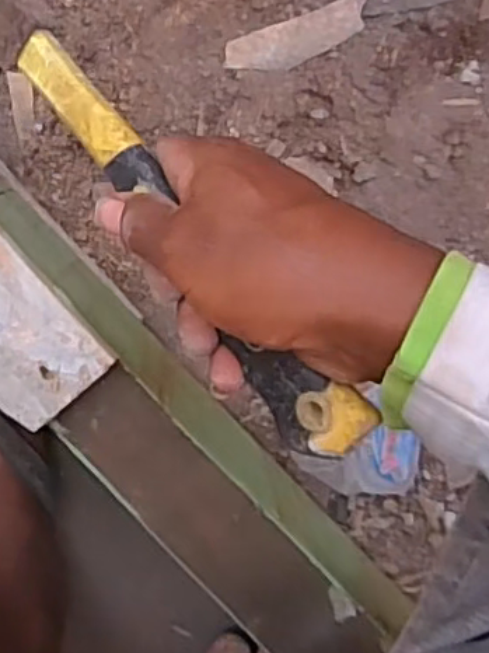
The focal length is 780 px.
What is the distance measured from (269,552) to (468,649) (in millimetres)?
152

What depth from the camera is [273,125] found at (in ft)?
1.656

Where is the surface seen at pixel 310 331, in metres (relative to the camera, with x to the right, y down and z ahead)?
(0.020, 0.000, 0.258)

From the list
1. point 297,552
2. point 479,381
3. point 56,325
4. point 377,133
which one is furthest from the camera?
point 377,133

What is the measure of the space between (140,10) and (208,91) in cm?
6.8

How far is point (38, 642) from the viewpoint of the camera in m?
0.515

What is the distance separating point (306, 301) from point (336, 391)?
0.160 ft

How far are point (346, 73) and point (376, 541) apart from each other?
32.6cm

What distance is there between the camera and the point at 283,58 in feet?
1.606

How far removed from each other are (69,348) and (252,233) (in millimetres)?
166

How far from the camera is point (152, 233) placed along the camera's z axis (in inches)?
11.08

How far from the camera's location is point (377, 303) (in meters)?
0.246

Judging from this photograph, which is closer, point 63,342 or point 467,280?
point 467,280

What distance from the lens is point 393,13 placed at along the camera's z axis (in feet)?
1.554

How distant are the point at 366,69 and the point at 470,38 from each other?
0.211 ft

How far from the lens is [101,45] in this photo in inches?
19.04

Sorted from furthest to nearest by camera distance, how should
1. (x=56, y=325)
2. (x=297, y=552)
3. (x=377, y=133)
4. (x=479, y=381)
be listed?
(x=377, y=133) → (x=297, y=552) → (x=56, y=325) → (x=479, y=381)

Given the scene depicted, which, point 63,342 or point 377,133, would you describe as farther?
point 377,133

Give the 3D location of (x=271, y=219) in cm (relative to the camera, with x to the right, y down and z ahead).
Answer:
(0.9, -3.6, 25.8)

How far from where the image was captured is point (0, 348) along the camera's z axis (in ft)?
1.278

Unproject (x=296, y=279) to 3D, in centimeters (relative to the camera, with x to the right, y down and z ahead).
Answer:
(1.6, -1.6, 25.4)

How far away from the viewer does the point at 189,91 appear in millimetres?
488

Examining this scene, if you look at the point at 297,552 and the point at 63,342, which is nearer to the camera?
the point at 63,342
